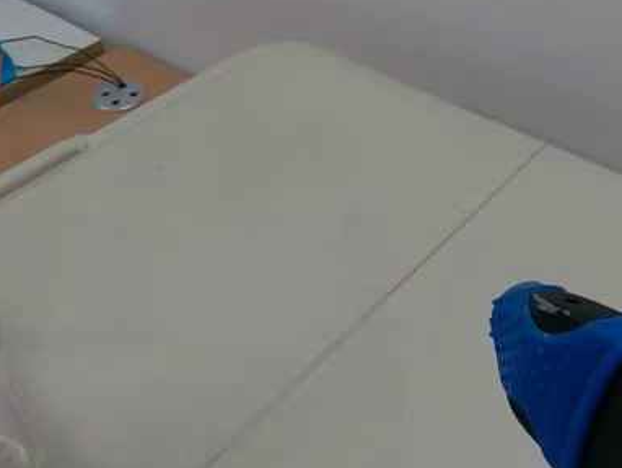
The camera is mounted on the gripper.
[request] I need to know which of the surface at (x=354, y=271) and the surface at (x=217, y=87) is farther from the camera.
[reply] surface at (x=217, y=87)
[request] I need to know which of the surface at (x=17, y=105) and the surface at (x=108, y=48) is farther from the camera.
[reply] surface at (x=108, y=48)
[request] I need to know which of the surface at (x=440, y=462) and the surface at (x=381, y=186) is farther from the camera.
[reply] surface at (x=381, y=186)
[request] From the camera, how far is the surface at (x=83, y=36) (cm)? Roughly is fine. Just the number.
[reply] 104
[request] how far is the surface at (x=17, y=105) from the surface at (x=217, y=87) in real life
[cm] Roughly is fine. Just the number.
[reply] 53
[request] In three-dimensional space, how far apart are the surface at (x=83, y=36) and the surface at (x=381, y=186) (cm)? Roughly is fine. Just the number.
[reply] 78
[request] Quick check: how far is the surface at (x=440, y=462) from the surface at (x=108, y=48) (cm)? Roughly is fine. Just the number.
[reply] 97
